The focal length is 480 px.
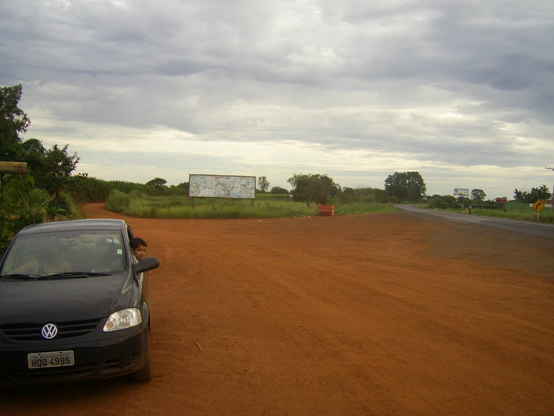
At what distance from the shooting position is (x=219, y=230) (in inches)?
969

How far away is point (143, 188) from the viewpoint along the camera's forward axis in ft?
206

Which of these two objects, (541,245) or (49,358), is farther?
(541,245)

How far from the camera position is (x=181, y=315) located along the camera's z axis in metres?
7.28

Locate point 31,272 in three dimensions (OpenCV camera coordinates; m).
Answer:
(-2.69, 0.70, 5.26)

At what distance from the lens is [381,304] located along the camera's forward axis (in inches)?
313

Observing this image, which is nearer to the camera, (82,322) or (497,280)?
(82,322)

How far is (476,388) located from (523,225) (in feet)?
96.6

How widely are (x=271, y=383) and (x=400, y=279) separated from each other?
21.1 feet

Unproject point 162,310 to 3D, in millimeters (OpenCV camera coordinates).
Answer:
(-1814, 1627, 7602)

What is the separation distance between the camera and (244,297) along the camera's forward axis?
8.55 metres

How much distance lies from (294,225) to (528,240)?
1287 cm

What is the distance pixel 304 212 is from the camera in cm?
4281

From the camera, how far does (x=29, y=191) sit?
11.0 m

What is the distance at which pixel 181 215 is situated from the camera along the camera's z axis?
35.9 meters

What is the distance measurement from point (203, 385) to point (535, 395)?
312cm

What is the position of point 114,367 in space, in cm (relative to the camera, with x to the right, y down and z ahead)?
(-146, 143, 431)

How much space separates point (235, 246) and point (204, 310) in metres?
9.24

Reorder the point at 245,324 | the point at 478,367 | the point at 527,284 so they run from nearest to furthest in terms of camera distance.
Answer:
the point at 478,367, the point at 245,324, the point at 527,284

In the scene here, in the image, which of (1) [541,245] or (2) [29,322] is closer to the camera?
(2) [29,322]

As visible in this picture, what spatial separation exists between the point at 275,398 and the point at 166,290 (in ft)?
17.5

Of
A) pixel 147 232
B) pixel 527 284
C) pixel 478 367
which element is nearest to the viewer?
pixel 478 367

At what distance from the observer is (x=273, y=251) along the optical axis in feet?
51.6
